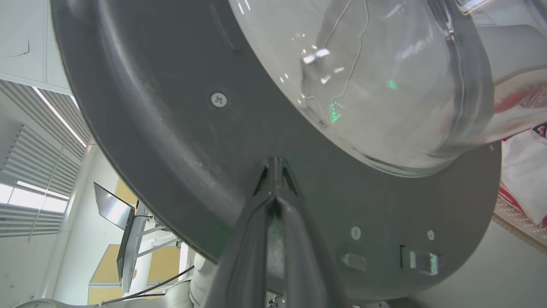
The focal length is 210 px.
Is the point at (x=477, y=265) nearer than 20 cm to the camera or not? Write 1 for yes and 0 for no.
0
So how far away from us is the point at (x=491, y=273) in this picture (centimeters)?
Its depth is about 40.7 cm.
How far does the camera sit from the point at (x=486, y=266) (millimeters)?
Its depth is about 416 mm.
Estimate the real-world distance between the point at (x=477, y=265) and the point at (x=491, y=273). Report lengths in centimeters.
~2.7 cm
